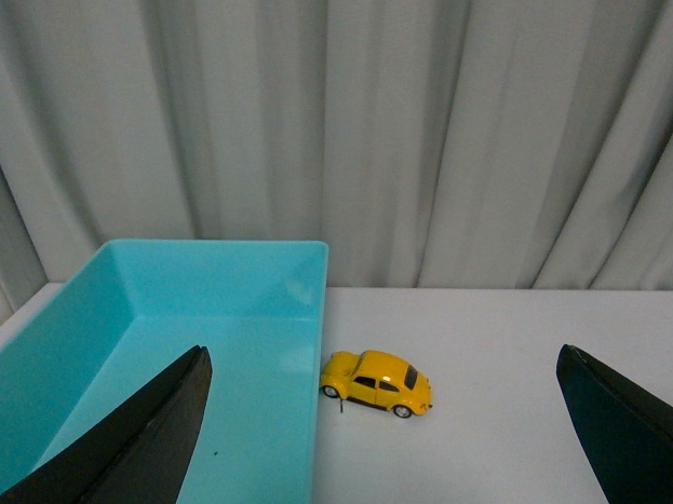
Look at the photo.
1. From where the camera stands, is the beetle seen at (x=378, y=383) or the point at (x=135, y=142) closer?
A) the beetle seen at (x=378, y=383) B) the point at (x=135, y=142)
A
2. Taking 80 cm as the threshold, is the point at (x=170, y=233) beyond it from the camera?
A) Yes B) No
B
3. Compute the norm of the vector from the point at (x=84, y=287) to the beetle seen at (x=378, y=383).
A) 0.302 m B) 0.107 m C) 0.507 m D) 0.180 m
A
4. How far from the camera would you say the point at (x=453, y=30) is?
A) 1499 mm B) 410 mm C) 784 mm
B
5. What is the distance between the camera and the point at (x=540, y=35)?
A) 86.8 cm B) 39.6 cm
B
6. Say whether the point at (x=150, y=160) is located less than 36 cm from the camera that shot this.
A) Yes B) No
B
